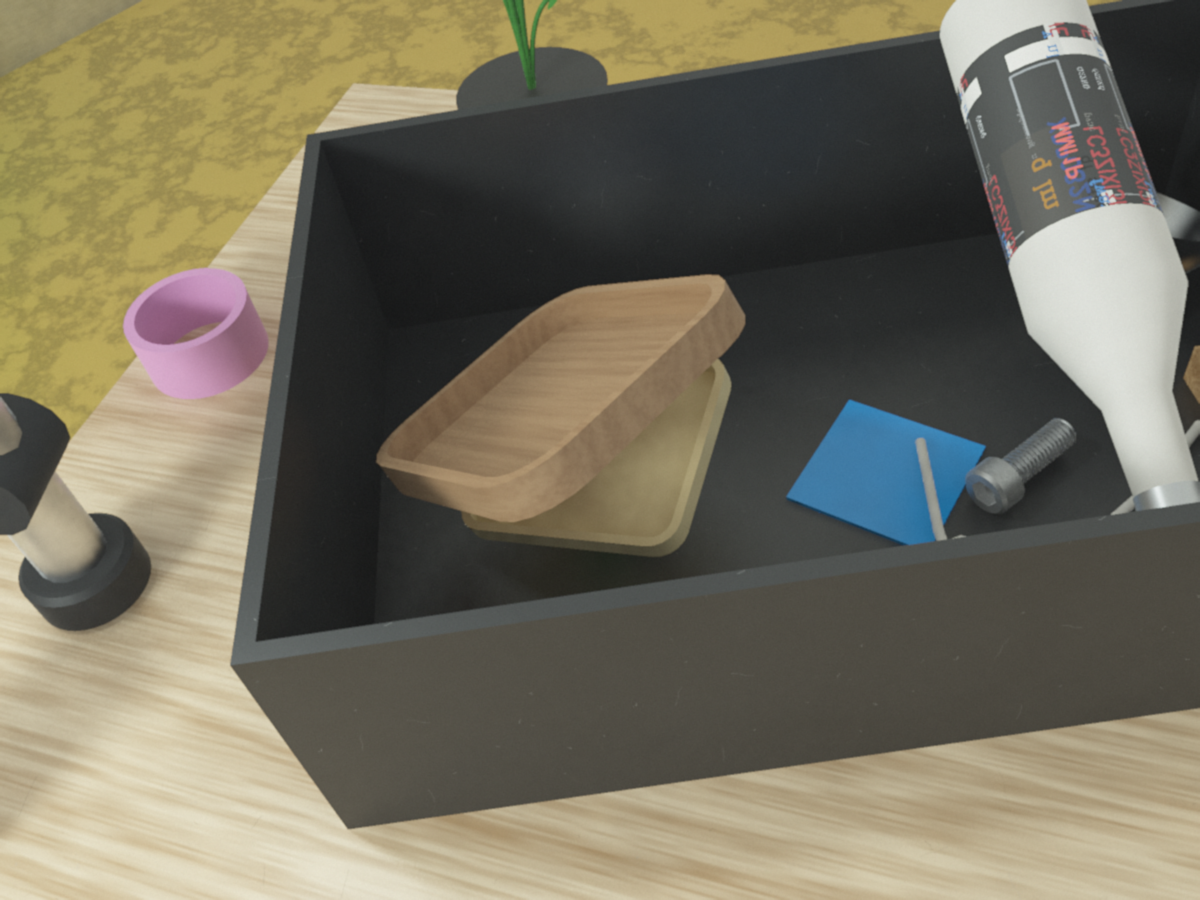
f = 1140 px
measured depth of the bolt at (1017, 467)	27 inches
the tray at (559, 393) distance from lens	25 inches
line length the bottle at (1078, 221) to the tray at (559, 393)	11 inches
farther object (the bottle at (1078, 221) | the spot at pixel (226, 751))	The spot at pixel (226, 751)
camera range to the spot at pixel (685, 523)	24 inches
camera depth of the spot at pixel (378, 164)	30 inches
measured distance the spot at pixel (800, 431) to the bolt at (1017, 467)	5 inches
